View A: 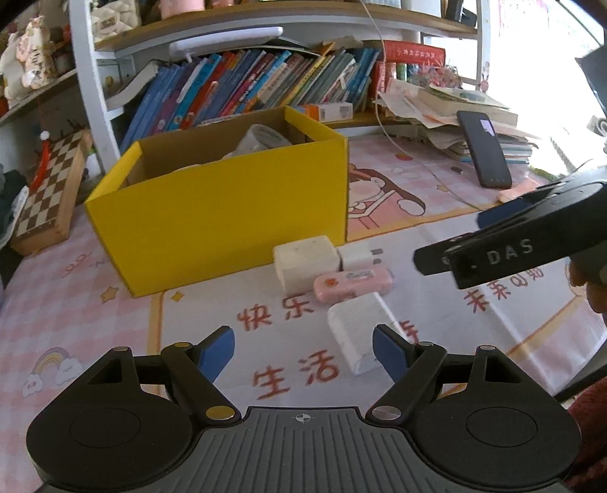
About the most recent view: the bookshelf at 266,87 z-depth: 21.5 in
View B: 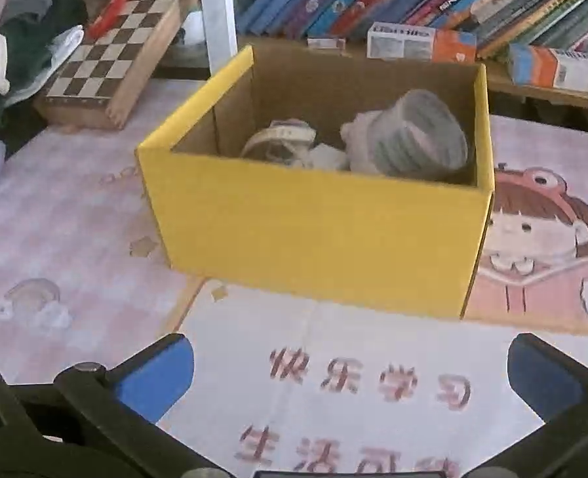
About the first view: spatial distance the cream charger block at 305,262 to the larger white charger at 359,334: 3.3 in
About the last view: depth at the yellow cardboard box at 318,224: 12.4 in
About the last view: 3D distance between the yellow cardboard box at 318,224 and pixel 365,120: 6.9 in
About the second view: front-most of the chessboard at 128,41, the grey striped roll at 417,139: the grey striped roll
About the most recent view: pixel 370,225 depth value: 12.0 in
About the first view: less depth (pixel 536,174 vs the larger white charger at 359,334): the larger white charger at 359,334
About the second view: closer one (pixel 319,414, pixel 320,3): pixel 319,414
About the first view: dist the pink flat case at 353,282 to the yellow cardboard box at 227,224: 4.7 in
